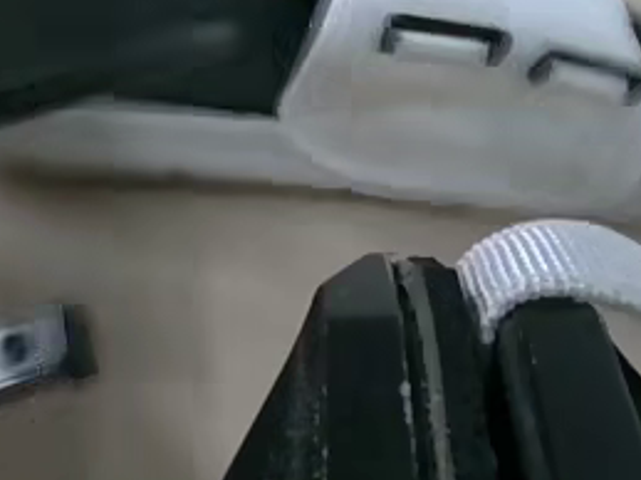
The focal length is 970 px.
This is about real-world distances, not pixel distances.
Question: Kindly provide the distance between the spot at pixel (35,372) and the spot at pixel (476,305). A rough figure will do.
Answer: Best guess: 9 cm.

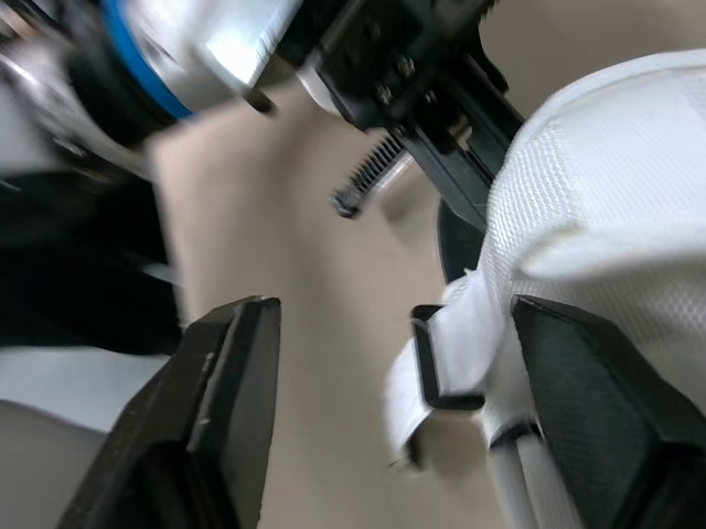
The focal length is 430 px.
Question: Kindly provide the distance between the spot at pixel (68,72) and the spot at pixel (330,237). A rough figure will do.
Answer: Best guess: 13 cm.

